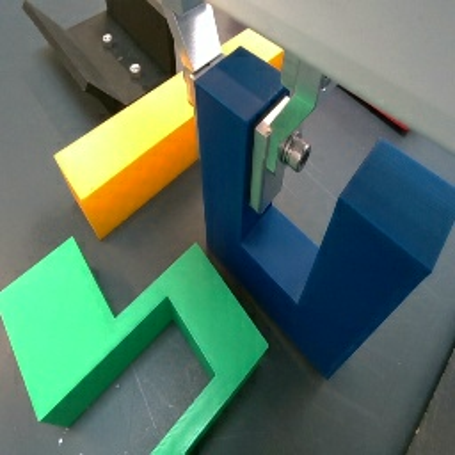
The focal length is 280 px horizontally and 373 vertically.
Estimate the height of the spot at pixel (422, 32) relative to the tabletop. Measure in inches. 5.7 inches
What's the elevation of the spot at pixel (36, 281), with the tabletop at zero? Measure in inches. 1.2 inches
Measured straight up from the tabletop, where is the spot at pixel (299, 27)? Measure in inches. 5.3 inches
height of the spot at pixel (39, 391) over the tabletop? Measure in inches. 1.2 inches
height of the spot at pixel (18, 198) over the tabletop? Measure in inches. 0.0 inches
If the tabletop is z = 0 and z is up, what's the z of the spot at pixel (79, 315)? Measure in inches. 1.2 inches
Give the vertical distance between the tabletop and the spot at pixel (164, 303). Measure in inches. 1.0 inches
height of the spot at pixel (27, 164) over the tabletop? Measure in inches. 0.0 inches
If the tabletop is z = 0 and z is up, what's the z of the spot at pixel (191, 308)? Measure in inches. 1.2 inches
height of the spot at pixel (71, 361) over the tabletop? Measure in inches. 1.2 inches
